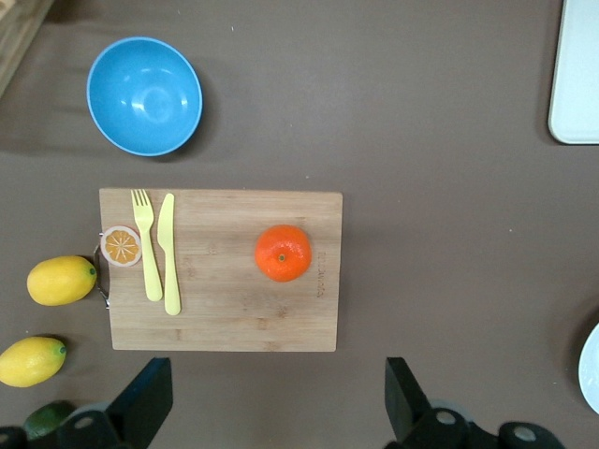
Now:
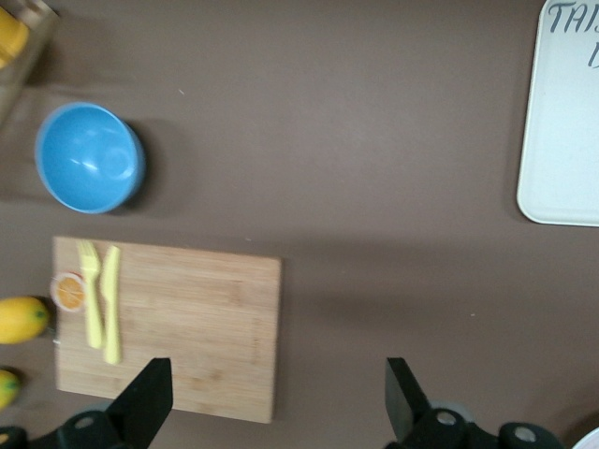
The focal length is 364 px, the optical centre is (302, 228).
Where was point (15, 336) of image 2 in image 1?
[69, 294]
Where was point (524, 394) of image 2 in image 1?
[551, 294]
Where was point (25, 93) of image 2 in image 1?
[48, 30]
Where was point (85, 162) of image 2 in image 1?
[135, 103]
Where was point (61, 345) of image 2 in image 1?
[113, 303]
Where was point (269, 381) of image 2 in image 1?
[334, 311]
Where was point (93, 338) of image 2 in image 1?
[149, 291]
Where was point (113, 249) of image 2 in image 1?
[169, 196]
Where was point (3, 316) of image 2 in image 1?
[55, 275]
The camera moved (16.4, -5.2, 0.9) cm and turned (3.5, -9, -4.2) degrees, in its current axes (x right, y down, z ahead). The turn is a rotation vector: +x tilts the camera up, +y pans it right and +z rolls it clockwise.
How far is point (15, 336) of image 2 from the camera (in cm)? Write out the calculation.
Same point in image 1: (69, 294)
Lens distortion: small
With the camera's turn undone = (69, 294) rotated by (-3.5, 9, 4.2) degrees = (136, 297)
Disparity in x = 136 − 15 = 121 px
Pixels from centre = 136 − 302 = -166 px
Depth = (focal length × move right − pixels from centre × move ahead) ÷ disparity = (364 × 16.4 − (-166) × 0.9) ÷ 121 = (5969.6 − (-149.4)) ÷ 121 = 6119 ÷ 121 = 50.6 cm
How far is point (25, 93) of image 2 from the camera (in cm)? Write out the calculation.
Same point in image 1: (48, 30)
Lens distortion: small
With the camera's turn undone = (48, 30) rotated by (-3.5, 9, 4.2) degrees = (143, 59)
Disparity in x = 143 − 25 = 118 px
Pixels from centre = 143 − 302 = -159 px
Depth = (focal length × move right − pixels from centre × move ahead) ÷ disparity = (364 × 16.4 − (-159) × 0.9) ÷ 118 = (5969.6 − (-143.1)) ÷ 118 = 6112.7 ÷ 118 = 51.8 cm
